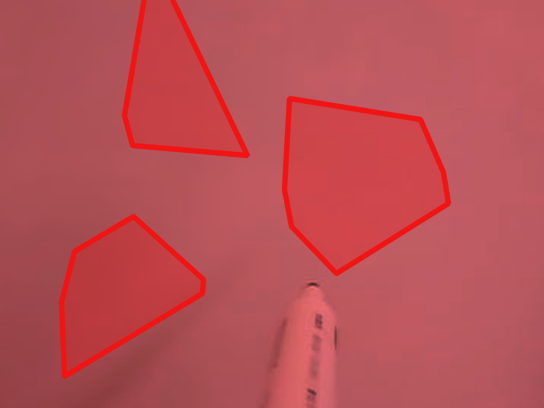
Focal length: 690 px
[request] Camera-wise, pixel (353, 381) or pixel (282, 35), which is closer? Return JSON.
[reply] {"result": "pixel (282, 35)"}
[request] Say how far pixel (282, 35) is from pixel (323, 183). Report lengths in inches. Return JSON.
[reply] {"result_in": 2.5}
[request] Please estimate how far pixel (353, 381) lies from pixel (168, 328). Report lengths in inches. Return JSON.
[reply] {"result_in": 3.5}
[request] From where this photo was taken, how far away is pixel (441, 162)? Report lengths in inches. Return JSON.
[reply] {"result_in": 11.0}
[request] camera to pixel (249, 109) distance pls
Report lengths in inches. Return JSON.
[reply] {"result_in": 11.1}
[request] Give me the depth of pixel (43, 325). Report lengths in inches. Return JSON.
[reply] {"result_in": 13.1}
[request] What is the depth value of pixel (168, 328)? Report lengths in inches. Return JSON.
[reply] {"result_in": 12.8}
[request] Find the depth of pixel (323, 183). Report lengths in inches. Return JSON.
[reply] {"result_in": 11.4}
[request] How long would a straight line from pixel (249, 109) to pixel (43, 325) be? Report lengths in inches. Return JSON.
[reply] {"result_in": 5.7}
